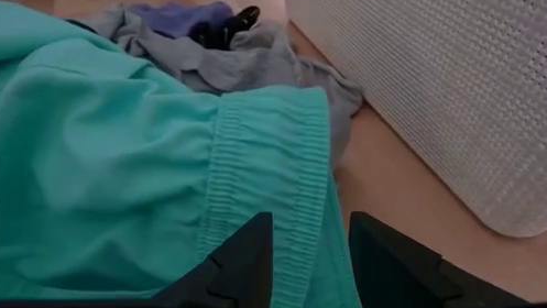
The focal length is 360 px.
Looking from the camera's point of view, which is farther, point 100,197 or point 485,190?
point 485,190

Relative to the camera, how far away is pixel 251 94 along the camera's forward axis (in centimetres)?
16.3

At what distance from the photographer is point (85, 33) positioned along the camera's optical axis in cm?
18.5

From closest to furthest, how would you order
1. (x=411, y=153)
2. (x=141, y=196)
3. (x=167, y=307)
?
1. (x=167, y=307)
2. (x=141, y=196)
3. (x=411, y=153)

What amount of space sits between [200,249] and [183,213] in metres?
0.02

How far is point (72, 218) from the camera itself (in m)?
0.16

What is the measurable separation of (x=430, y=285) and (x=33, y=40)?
200mm

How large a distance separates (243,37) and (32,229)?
23.5cm

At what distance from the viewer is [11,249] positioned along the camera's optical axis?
168 millimetres

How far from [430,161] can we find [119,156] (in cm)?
20.4

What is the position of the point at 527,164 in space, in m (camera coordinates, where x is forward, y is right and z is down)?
(0.176, 0.128, 0.005)

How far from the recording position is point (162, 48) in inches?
10.12

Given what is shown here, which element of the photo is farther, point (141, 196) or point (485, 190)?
point (485, 190)

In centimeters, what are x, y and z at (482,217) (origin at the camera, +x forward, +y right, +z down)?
(22.3, 13.3, 4.0)

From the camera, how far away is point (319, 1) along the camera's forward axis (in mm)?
316

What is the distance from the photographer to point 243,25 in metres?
0.35

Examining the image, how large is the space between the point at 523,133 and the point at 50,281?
237 mm

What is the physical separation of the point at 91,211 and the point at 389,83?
0.21 metres

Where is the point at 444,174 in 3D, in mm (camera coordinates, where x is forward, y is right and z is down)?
(241, 117, 14)

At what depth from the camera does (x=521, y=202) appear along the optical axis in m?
0.19

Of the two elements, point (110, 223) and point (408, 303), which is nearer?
point (408, 303)

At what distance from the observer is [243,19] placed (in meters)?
0.35

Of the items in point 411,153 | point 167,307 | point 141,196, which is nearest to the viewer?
point 167,307
